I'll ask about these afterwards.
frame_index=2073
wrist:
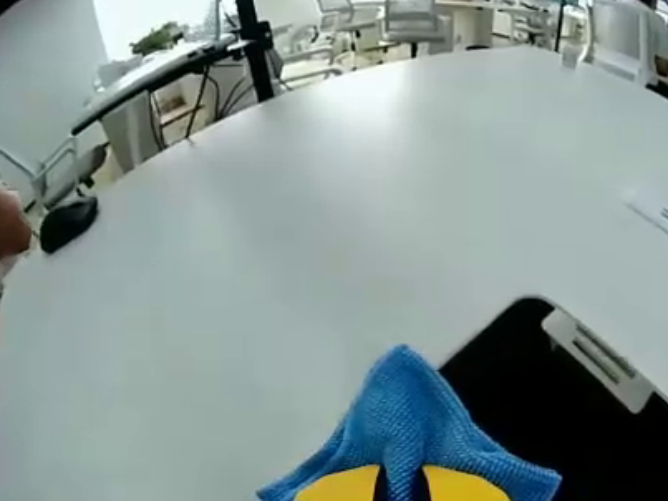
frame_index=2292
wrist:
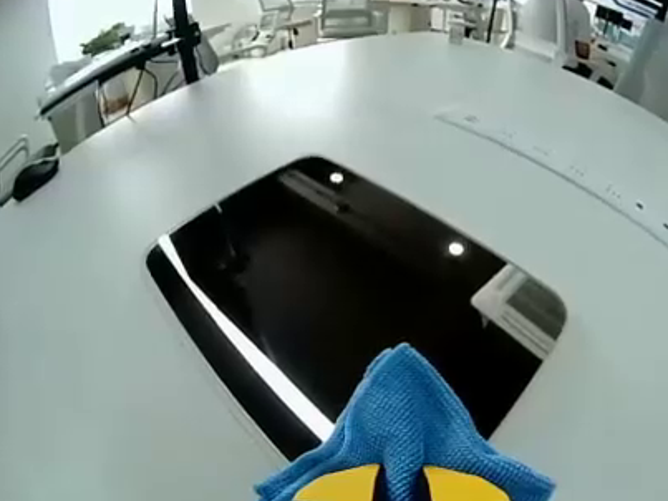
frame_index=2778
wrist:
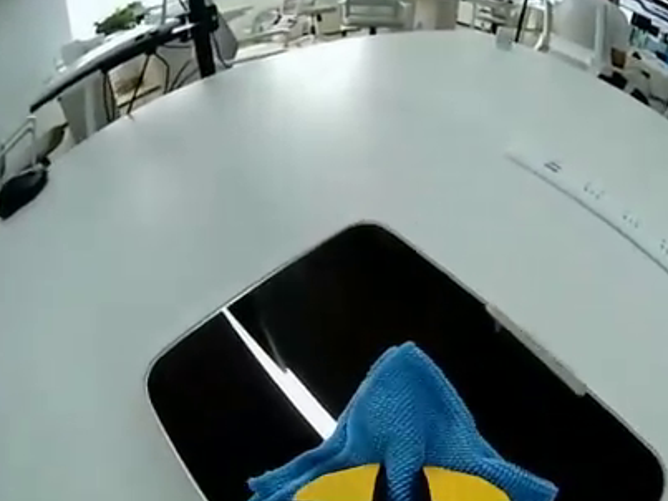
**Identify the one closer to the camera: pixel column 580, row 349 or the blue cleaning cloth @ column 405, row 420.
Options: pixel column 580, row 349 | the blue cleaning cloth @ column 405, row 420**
the blue cleaning cloth @ column 405, row 420

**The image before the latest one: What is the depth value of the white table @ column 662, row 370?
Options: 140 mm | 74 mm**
140 mm

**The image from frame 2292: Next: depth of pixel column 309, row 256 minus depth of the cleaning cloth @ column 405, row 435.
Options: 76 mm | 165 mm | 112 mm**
112 mm

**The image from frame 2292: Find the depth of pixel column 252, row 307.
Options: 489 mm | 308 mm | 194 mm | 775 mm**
194 mm

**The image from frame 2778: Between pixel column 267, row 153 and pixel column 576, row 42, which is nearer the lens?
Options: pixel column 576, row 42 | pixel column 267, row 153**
pixel column 267, row 153

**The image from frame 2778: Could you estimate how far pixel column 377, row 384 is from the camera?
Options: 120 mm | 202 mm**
120 mm

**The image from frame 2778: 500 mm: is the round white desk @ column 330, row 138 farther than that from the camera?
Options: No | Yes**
No

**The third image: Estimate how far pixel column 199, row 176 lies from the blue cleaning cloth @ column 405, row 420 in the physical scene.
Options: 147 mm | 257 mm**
257 mm

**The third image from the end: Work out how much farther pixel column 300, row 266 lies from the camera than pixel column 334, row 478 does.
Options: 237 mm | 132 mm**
132 mm

